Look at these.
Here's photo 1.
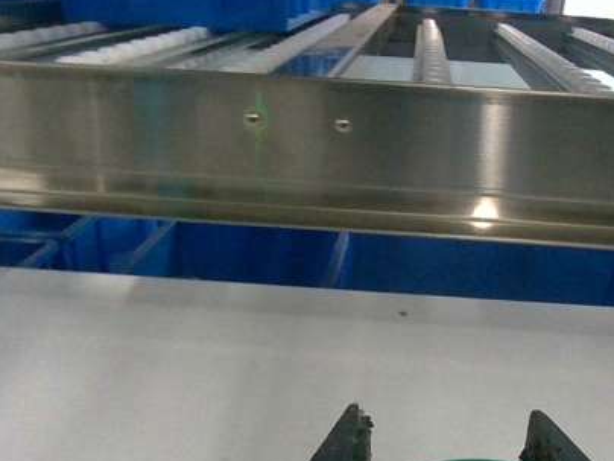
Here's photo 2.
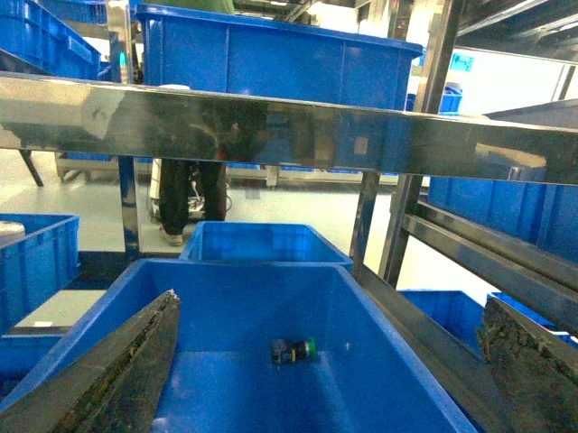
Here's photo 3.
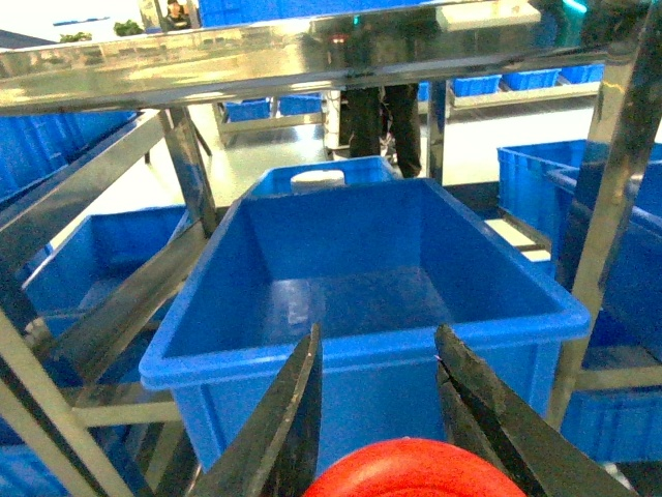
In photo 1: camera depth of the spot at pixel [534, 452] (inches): 2.7
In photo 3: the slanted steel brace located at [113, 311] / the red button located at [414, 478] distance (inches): 29.4
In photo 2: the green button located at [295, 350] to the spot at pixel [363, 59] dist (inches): 20.9
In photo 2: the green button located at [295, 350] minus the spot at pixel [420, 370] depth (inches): 10.8
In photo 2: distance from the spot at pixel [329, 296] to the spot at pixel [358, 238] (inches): 18.6
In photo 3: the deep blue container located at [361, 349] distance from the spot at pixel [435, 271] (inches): 16.6
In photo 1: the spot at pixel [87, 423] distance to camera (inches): 15.2
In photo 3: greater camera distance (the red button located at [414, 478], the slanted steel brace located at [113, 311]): slanted steel brace
